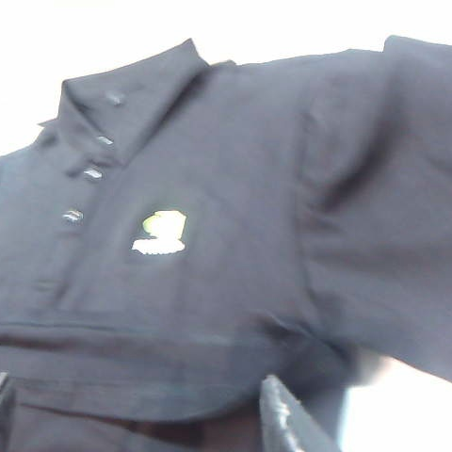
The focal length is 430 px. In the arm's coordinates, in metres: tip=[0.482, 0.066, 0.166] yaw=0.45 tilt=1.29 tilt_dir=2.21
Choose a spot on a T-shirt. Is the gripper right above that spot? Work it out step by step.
T-shirt: at (118, 337)
Where the gripper would land: below the image
Gap right in the image ~ -0.120 m
Gap up in the image ~ 0.089 m
Image right, in the arm's axes = (cos(yaw), sin(yaw)) = (cos(0.45), sin(0.45)) = (0.900, 0.435)
Image up, in the arm's axes = (-sin(yaw), cos(yaw)) = (-0.435, 0.900)
Move = gap right * image right + gap up * image up = -0.120 * (0.900, 0.435) + 0.089 * (-0.435, 0.900) = (-0.147, 0.028) m
Goal = tip + move = (0.482, 0.066) + (-0.147, 0.028) = (0.335, 0.094) m
Length of the move = sqrt((-0.147)**2 + 0.028**2) = 0.150 m
Lined up (within 0.02 m)? 0.150 >= 0.02, so no
